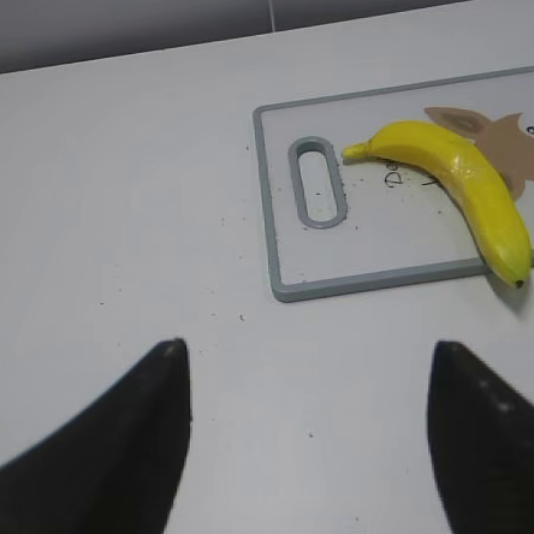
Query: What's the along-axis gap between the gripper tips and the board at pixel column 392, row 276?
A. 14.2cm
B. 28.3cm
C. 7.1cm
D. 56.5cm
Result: B
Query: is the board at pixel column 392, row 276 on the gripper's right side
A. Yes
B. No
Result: A
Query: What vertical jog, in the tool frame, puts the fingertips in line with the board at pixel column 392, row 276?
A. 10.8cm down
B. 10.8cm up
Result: A
